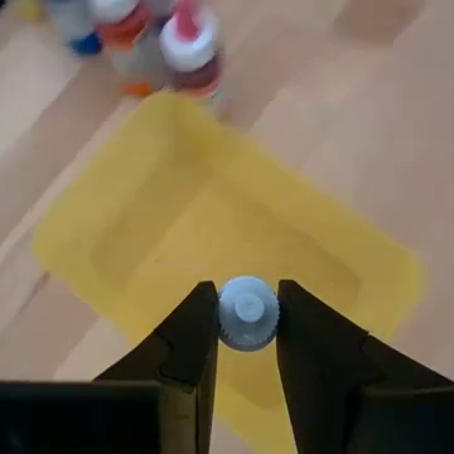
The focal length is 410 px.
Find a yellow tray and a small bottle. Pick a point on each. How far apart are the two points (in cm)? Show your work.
Yellow tray: at (184, 212), depth ≈ 29.4 cm
Small bottle: at (189, 46), depth ≈ 21.7 cm
Gap across the image ≈ 8.5 cm
Depth gap = 29.4 − 21.7 = 7.7 cm
Total distance = √(gap across the image² + depth gap²) = √(8.5² + 7.7²) = 11.5 cm
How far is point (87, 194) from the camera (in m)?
0.303
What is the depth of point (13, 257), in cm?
29.7
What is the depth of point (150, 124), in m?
0.312
